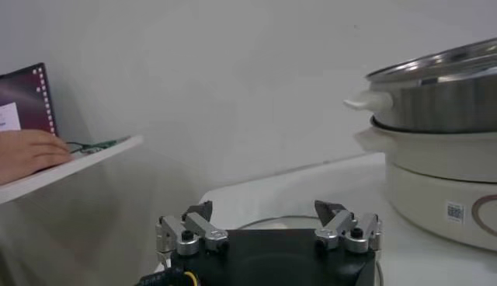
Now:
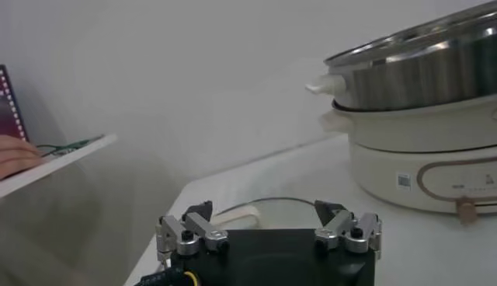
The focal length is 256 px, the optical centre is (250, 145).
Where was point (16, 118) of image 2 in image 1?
[49, 114]
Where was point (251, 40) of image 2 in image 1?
[284, 52]
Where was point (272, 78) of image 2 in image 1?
[302, 91]
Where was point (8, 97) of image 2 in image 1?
[44, 94]
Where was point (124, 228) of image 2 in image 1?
[140, 231]
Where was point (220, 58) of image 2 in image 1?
[250, 68]
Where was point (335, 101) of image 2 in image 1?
[374, 118]
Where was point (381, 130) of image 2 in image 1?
[430, 154]
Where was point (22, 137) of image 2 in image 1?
[52, 132]
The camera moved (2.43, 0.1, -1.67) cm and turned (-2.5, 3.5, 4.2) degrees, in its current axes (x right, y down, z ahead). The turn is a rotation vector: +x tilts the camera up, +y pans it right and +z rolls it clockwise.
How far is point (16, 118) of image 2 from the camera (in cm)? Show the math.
Same point in image 1: (49, 114)
Lens distortion: small
With the camera's turn undone = (49, 114) rotated by (2.5, -3.5, -4.2) degrees = (19, 117)
Disparity in x = 19 - 16 = 3 px, too small to triangulate
Depth by eye: about 67.0 cm
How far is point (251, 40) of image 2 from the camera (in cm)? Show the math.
Same point in image 1: (284, 52)
Lens distortion: small
With the camera's turn undone = (284, 52) rotated by (2.5, -3.5, -4.2) degrees = (261, 38)
Disparity in x = 261 - 251 = 10 px
Pixels from centre = 261 - 250 = 11 px
Depth = (focal length * move right - pixels from centre * move ahead) / disparity = (256 * 2.43 - 11 * (-1.67)) / 10 = (622.08 - (-18.37)) / 10 = 640.45 / 10 = 64.0 cm
